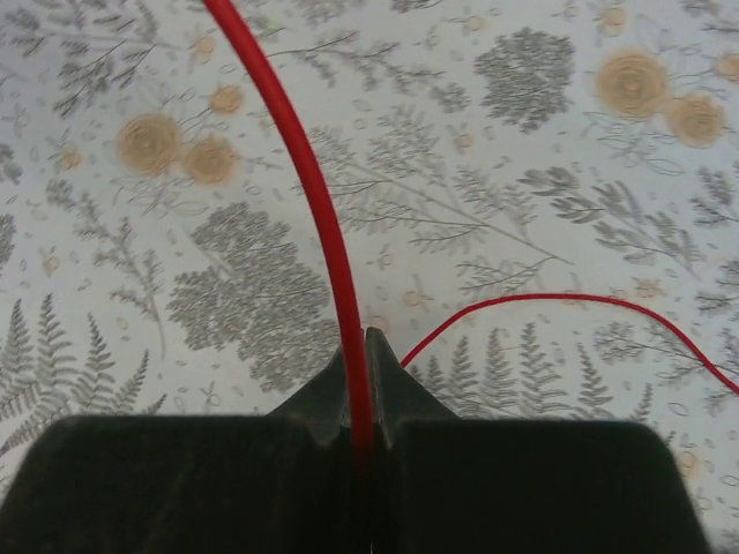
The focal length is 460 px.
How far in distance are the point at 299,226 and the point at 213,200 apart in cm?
5.5

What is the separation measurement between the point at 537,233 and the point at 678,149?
93 mm

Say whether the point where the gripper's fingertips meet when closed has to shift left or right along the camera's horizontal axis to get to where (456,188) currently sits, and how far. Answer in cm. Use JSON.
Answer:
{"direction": "right", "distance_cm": 5.1}

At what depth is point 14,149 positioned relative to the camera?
0.282 meters

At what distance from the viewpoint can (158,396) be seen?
0.264 m

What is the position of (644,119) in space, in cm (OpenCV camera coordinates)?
(15.8, -9.3, 25.7)

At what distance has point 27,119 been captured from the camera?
11.14 inches

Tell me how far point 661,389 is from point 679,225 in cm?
9.2

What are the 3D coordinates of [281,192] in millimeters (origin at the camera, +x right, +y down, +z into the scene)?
(-53, -53, 268)

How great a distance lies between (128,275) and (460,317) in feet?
0.649

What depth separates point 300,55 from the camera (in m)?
0.274

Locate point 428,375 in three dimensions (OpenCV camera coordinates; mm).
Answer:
(33, 53, 255)

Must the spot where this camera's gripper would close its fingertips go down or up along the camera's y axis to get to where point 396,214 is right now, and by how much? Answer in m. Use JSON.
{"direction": "up", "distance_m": 0.058}

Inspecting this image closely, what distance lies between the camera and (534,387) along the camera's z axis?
0.823 feet

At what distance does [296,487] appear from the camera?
0.122 ft

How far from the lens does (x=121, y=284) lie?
27.1cm

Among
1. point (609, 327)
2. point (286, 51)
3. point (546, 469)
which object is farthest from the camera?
point (286, 51)

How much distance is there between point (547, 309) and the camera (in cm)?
25.3

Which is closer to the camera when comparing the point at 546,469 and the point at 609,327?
the point at 546,469

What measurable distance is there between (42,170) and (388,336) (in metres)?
0.238

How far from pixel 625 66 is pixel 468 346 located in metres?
0.186

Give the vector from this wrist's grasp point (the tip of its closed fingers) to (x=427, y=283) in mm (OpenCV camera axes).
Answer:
(34, -18, 110)

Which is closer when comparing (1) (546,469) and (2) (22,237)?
(1) (546,469)

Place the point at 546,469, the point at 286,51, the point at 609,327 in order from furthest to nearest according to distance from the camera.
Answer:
the point at 286,51 → the point at 609,327 → the point at 546,469

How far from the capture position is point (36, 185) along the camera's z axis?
0.279 meters

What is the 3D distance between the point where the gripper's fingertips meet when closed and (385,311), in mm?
110
